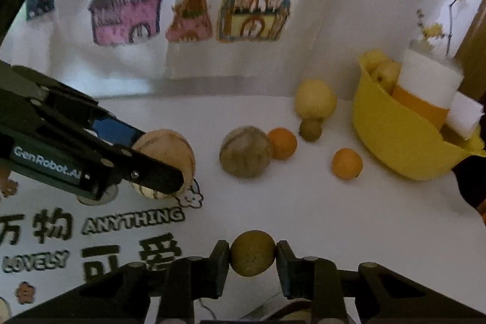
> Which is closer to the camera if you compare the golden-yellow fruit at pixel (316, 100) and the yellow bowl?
yellow bowl
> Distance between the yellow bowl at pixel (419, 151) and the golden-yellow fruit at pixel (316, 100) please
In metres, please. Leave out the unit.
0.140
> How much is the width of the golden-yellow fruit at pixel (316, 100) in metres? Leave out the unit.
0.054
